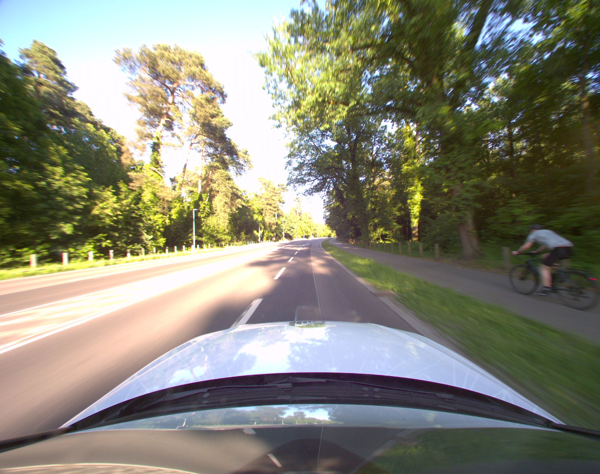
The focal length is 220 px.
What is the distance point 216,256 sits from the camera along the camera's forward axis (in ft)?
62.3

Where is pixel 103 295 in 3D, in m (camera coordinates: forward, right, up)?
(5.96, -5.32, -1.58)

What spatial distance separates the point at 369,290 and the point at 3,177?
1886cm

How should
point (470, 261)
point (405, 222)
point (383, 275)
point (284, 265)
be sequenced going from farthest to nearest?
1. point (405, 222)
2. point (284, 265)
3. point (470, 261)
4. point (383, 275)

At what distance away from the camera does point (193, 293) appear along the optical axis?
6180mm

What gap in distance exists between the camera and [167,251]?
2409 centimetres

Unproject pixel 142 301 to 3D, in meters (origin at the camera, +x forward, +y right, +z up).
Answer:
(5.39, -3.89, -1.56)

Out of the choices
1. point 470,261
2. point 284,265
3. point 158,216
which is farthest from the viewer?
point 158,216

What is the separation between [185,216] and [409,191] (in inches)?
1247

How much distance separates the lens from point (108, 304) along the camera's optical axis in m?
5.24

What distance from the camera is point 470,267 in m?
9.16

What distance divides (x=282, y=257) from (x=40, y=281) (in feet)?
38.6

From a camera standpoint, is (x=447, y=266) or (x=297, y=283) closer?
(x=297, y=283)

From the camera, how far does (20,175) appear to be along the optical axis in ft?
47.9

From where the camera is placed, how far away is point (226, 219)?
34.4 meters

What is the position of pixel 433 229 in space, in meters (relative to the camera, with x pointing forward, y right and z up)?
(17.98, 10.39, 0.47)

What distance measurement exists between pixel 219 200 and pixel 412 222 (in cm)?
2497

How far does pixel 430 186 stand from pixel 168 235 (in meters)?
28.4

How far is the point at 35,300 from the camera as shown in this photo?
5744mm

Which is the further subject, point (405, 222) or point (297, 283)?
point (405, 222)

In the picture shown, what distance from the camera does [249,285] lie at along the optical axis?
712 cm

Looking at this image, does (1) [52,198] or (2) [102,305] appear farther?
(1) [52,198]

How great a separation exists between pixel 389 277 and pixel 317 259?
25.8 feet
